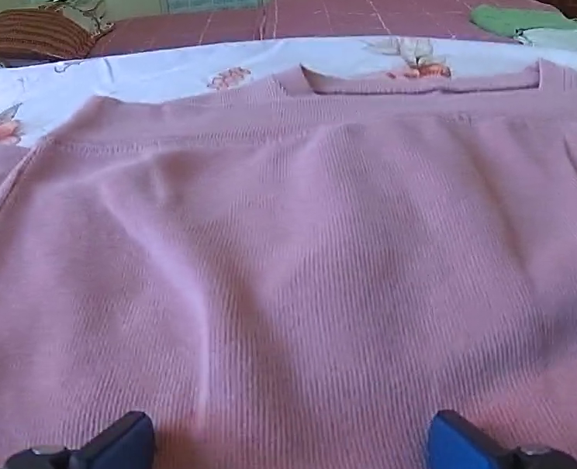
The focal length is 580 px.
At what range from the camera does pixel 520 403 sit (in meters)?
0.149

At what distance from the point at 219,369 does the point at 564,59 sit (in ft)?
1.218

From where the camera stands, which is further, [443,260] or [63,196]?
[63,196]

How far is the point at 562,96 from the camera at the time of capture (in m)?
0.333

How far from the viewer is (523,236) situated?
209 mm

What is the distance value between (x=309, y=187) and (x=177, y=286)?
7.2 cm

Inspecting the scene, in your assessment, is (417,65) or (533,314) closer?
(533,314)

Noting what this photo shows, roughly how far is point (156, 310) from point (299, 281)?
0.161 feet

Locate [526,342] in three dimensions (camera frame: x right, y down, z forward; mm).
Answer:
(74, 32, 166)

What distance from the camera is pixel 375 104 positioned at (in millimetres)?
321

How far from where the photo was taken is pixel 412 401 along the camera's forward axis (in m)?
0.153

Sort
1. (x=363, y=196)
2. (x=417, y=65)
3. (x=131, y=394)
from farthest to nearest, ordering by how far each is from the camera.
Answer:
(x=417, y=65), (x=363, y=196), (x=131, y=394)

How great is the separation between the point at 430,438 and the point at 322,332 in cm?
5.3

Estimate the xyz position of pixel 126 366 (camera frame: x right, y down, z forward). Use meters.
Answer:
(-0.050, 0.040, 0.169)

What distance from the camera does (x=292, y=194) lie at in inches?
9.31

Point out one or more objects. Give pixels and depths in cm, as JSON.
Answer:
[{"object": "pink knit sweater", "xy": [347, 258], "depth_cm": 20.0}]

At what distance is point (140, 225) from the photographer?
22.9 centimetres

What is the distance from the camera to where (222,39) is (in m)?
1.508
